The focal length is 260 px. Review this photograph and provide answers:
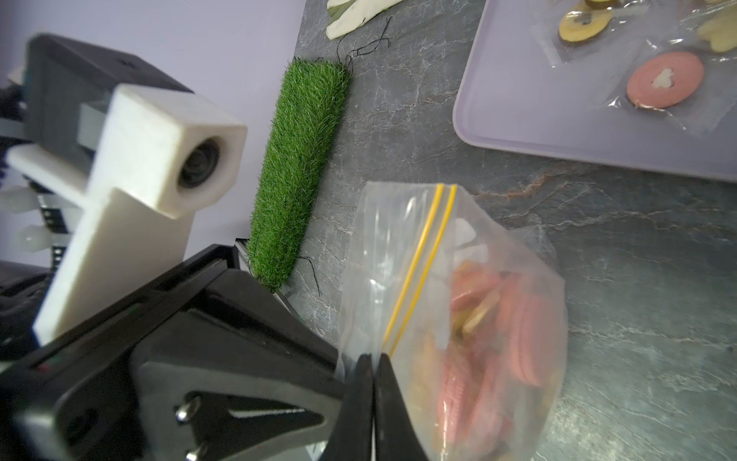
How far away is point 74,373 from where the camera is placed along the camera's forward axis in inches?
2.72

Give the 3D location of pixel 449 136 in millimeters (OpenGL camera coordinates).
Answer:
(82, 83, -265)

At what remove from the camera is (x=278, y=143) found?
43.8 centimetres

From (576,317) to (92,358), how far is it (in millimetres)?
252

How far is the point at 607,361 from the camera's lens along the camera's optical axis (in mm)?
170

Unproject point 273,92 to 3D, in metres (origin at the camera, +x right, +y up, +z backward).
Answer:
(-0.210, 0.267, -0.563)

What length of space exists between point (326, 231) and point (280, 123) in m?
0.196

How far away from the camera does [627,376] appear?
6.41 inches

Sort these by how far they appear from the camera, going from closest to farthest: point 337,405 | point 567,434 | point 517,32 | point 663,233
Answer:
1. point 337,405
2. point 663,233
3. point 567,434
4. point 517,32

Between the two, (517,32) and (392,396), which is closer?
(392,396)

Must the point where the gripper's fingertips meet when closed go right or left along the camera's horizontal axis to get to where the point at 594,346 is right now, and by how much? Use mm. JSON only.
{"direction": "right", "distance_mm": 152}

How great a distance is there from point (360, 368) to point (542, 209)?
0.190 metres

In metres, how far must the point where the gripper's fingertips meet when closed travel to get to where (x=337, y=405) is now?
0.016

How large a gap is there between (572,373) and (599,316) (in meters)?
0.043

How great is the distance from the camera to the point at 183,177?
71 mm

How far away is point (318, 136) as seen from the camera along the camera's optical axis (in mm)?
382

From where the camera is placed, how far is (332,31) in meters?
0.417

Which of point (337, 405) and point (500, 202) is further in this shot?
point (500, 202)

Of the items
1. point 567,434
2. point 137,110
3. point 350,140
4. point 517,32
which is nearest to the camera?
point 137,110

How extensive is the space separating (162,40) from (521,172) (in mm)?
581

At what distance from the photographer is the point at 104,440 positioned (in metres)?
0.077

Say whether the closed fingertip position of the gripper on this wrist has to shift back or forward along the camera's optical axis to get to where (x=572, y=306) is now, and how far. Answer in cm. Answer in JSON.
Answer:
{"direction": "forward", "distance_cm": 8.9}

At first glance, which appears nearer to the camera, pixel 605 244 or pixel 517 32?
pixel 605 244

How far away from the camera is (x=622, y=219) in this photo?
0.562ft

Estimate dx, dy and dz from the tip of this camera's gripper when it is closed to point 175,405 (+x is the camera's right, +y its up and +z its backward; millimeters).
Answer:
(-63, -4, 13)

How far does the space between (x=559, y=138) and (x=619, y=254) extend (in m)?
0.086

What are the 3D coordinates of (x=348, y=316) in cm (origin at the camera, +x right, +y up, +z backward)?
(-0.8, -3.3, -9.9)
